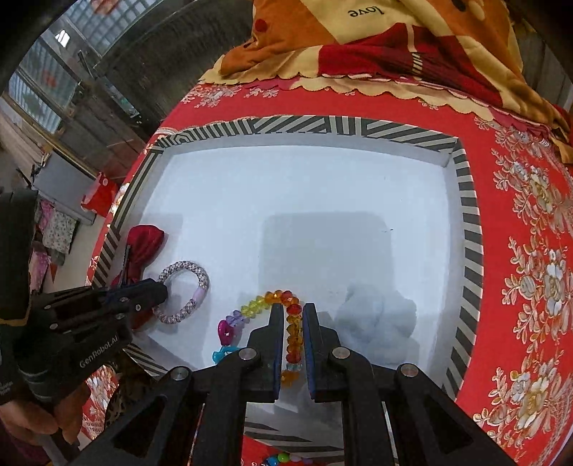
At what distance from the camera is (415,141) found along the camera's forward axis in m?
0.137

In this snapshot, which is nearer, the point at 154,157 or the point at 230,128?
the point at 230,128

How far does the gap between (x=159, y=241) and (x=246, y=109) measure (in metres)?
0.200

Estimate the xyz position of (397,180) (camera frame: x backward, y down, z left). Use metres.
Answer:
(-0.154, -0.058, -0.086)

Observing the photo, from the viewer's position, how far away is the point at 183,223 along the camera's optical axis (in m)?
0.200

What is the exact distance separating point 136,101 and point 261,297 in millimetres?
1145

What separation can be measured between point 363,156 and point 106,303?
0.754 feet

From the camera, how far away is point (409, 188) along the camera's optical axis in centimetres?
14.9

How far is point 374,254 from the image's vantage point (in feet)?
0.469

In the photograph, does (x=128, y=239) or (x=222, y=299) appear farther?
(x=128, y=239)

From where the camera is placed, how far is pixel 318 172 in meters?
0.174

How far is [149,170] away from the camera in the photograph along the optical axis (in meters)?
0.223

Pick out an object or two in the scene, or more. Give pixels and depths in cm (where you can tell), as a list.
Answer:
- red bow hair clip (143,244): 19.1 cm
- pale fluffy scrunchie (376,312)
- braided pink-grey bracelet (201,283)
- pink heart charm (224,333): 14.3 cm

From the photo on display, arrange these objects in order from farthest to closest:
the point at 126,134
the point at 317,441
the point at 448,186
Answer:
the point at 126,134
the point at 448,186
the point at 317,441

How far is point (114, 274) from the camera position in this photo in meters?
0.202

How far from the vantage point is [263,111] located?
0.233 meters

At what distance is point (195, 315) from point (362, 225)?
148 mm

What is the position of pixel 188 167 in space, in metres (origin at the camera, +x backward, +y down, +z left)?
(-0.227, -0.102, 0.118)
